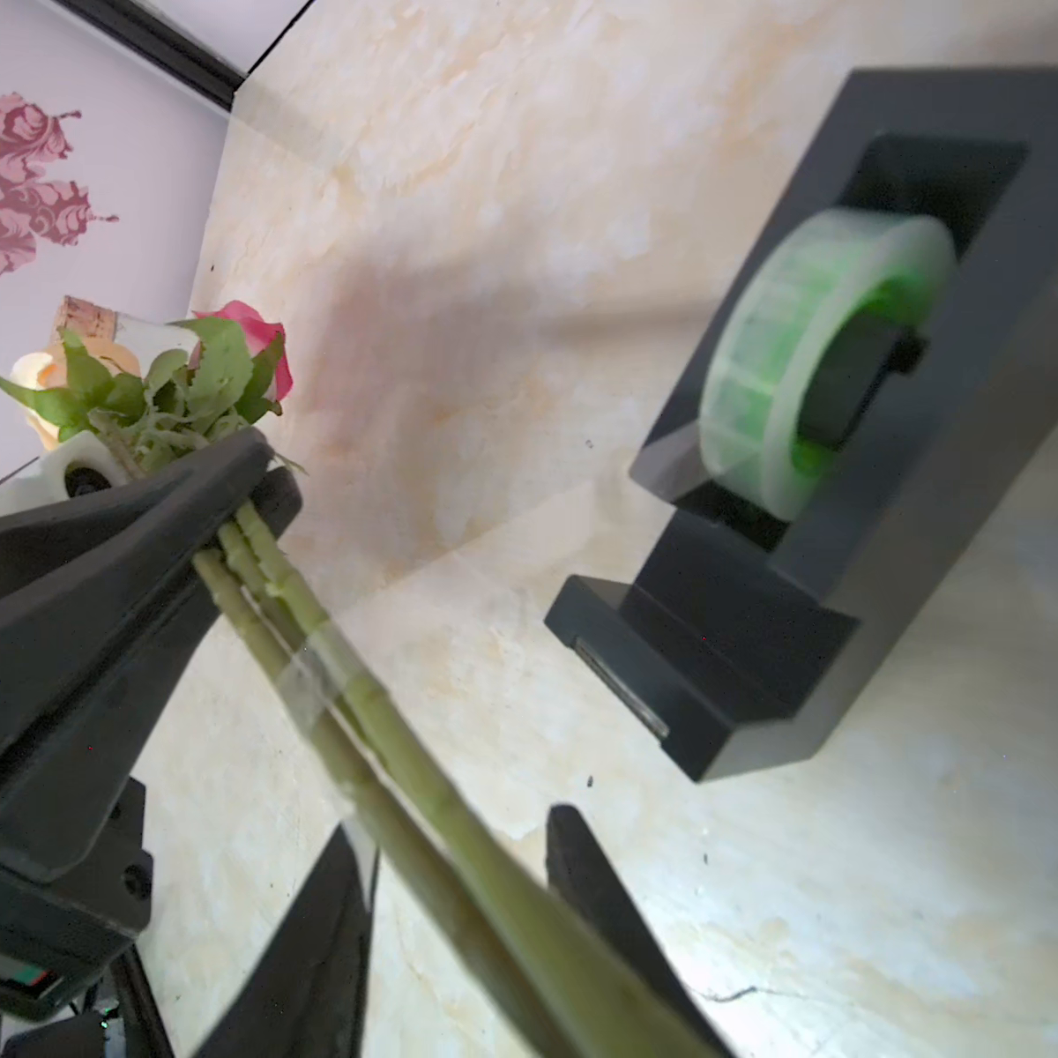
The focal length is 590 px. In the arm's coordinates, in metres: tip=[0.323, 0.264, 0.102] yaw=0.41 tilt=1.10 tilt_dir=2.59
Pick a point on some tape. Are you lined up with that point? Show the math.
Tape: at (853, 262)
Spot straight below the gripper: (721, 813)
Error right in the image ≈ 0.065 m
Error up in the image ≈ 0.077 m
Image right, in the arm's axes = (cos(yaw), sin(yaw)) = (cos(0.41), sin(0.41)) = (0.917, 0.399)
Image up, in the arm's axes = (-sin(yaw), cos(yaw)) = (-0.399, 0.917)
Move = error right × image right + error up × image up = 0.065 × (0.917, 0.399) + 0.077 × (-0.399, 0.917) = (0.029, 0.097) m
New position = tip + move = (0.323, 0.264) + (0.029, 0.097) = (0.352, 0.361) m
Length of the move = √(0.029² + 0.097²) = 0.101 m
Lined up (within 0.02 m)? 0.101 ≥ 0.02, so no
